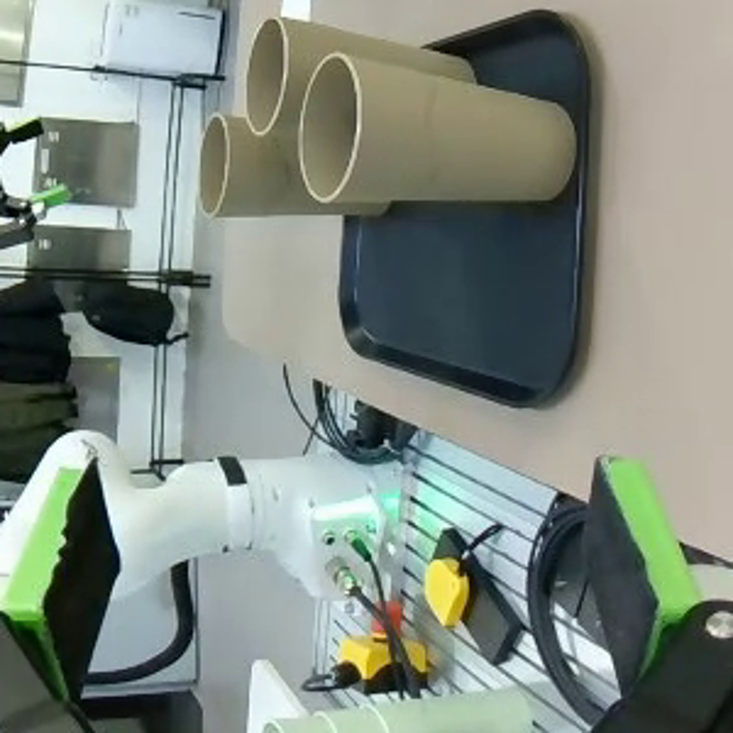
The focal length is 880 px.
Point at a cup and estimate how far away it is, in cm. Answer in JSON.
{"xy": [389, 135], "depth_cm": 47.7}
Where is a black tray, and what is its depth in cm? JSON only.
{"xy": [460, 294], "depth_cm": 65.9}
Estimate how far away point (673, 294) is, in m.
0.46
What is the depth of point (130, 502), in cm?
91.2
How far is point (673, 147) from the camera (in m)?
0.47
